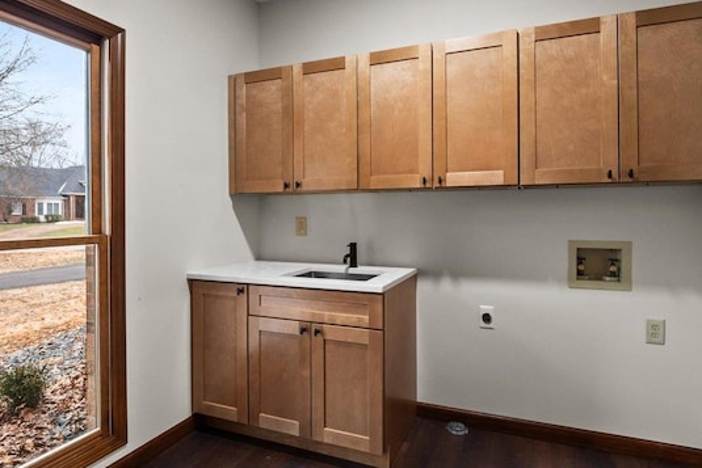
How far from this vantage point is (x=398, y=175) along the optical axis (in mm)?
2077

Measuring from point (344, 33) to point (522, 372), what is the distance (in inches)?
90.4

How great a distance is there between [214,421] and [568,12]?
293 centimetres

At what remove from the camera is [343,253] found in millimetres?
2595

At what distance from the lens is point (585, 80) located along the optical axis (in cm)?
172

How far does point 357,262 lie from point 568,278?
3.93ft

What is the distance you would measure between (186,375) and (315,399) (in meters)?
0.79

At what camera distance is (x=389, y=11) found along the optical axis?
2.41 meters

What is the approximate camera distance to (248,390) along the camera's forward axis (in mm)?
2159

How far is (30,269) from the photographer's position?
5.38 ft

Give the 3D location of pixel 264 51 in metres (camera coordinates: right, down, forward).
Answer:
(-0.60, -1.28, 2.80)

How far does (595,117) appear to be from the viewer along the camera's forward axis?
5.63 ft

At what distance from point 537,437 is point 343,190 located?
1702 millimetres

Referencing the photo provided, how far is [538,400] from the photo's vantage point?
2151 mm

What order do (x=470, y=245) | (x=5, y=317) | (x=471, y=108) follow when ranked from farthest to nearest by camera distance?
(x=470, y=245) → (x=471, y=108) → (x=5, y=317)

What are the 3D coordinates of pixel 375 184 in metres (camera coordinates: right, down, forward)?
(0.14, -0.27, 2.12)

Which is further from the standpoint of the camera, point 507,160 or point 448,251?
point 448,251

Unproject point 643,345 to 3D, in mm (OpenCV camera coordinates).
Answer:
(1462, 555, 1955)

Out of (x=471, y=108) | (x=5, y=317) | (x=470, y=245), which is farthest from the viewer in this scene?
(x=470, y=245)

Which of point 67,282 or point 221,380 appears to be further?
point 221,380

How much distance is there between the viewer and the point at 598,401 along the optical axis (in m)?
2.04

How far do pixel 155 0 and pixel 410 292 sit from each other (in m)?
2.04
